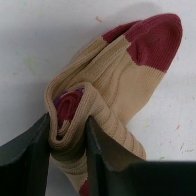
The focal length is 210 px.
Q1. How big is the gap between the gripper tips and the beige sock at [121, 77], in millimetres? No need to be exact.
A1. 56 mm

